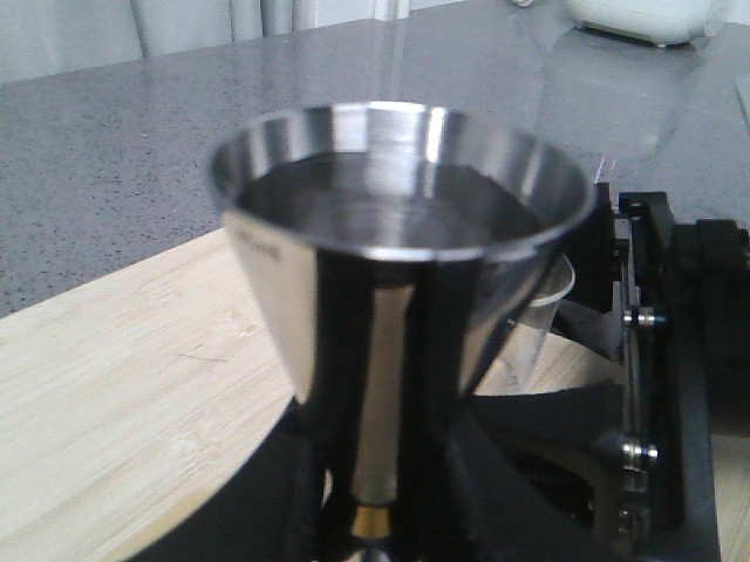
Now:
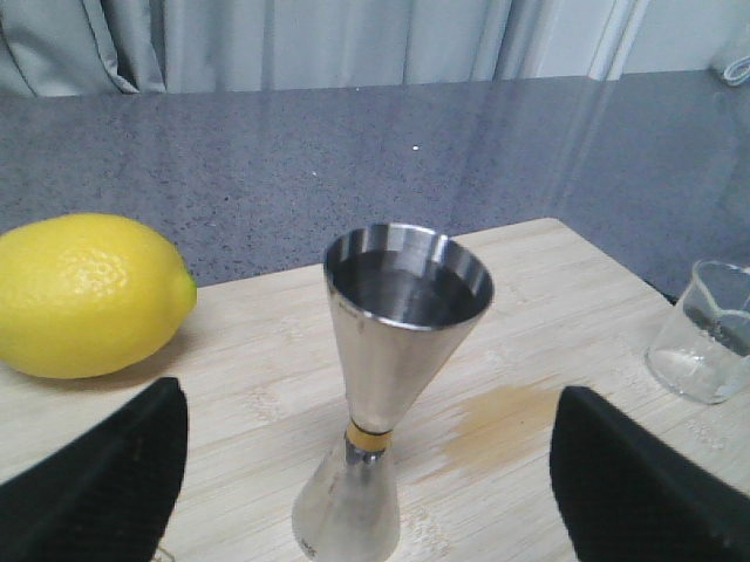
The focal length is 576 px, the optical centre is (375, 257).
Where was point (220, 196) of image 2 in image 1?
out of view
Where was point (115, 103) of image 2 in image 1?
out of view
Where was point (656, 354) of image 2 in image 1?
hidden
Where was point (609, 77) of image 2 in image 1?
[399, 16]
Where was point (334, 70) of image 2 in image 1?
[37, 56]
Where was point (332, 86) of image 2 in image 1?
[40, 76]
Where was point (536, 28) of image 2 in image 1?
out of view
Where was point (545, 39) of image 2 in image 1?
out of view
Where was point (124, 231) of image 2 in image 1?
out of view
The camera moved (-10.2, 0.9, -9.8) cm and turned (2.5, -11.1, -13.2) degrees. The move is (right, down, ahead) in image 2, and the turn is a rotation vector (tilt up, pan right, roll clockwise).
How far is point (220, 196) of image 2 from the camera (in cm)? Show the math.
Same point in image 1: out of view, so can't triangulate
Depth by eye: about 43.1 cm
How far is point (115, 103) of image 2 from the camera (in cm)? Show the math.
Same point in image 1: out of view, so can't triangulate
Depth by eye: about 52.9 cm
